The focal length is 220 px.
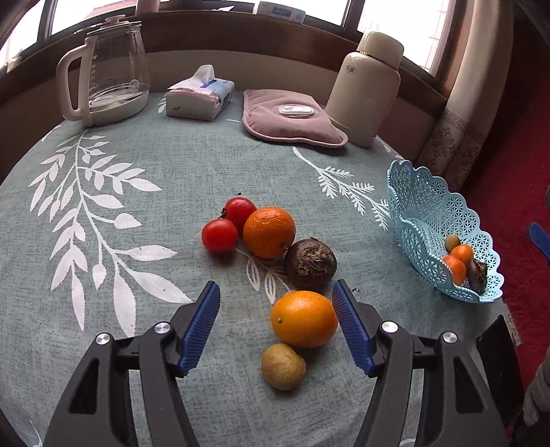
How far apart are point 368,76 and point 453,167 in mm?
743

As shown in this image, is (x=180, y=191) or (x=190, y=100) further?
(x=190, y=100)

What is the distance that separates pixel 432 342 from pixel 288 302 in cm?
8.5

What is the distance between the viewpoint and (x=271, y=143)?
300 millimetres

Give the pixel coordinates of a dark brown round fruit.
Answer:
(311, 263)

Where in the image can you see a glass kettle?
(107, 71)

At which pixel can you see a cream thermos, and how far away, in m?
(368, 88), 0.322 m

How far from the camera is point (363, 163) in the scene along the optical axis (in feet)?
1.10

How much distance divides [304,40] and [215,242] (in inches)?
23.07

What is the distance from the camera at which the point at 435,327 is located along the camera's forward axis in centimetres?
15.5

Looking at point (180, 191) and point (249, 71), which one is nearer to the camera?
point (180, 191)

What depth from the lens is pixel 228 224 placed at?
16.2 cm

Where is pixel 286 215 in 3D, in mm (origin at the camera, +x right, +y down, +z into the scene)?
(8, -6, 165)

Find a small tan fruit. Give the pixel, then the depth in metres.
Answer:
(283,366), 0.101 metres

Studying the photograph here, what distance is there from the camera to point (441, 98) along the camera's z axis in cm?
62.0

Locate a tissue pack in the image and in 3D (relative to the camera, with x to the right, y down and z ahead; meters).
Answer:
(200, 94), at (-0.119, -0.207, 0.293)

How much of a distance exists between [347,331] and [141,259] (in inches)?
5.92

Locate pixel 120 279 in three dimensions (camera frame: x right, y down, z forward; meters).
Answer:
(-0.115, 0.041, 0.129)

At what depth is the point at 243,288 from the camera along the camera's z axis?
0.15 metres

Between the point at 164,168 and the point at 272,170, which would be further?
the point at 272,170

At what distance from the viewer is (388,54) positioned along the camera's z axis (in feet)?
0.90

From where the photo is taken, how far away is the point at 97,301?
0.367 ft
